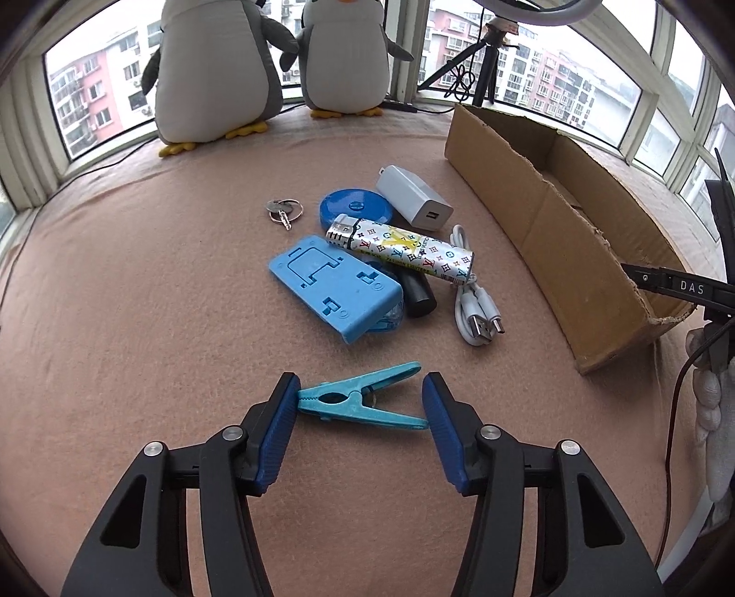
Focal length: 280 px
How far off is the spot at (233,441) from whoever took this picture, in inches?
2.7 in or so.
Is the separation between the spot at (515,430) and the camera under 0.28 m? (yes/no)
Yes
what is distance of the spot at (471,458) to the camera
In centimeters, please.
Maybe 6.6 cm.
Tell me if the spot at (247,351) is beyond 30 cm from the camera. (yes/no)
No
